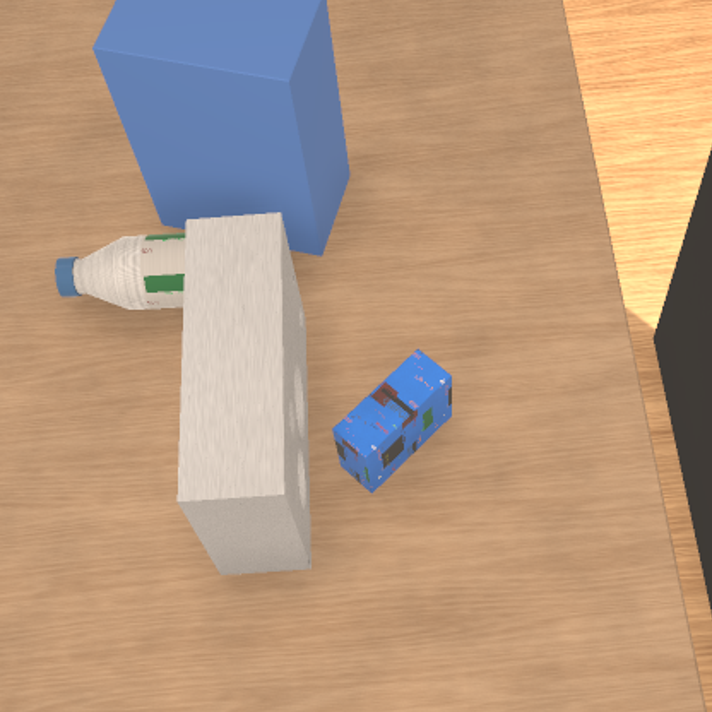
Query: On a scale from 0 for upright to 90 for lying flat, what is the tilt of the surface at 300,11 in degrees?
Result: 90 degrees
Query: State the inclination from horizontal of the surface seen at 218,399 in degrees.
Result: 0 degrees
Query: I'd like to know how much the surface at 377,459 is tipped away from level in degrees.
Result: 89 degrees
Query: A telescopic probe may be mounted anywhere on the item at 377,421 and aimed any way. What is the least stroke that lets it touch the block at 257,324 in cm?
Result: 2.3 centimetres
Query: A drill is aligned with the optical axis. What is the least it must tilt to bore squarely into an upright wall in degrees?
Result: 60 degrees
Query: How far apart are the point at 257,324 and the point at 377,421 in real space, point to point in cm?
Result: 10.7 centimetres
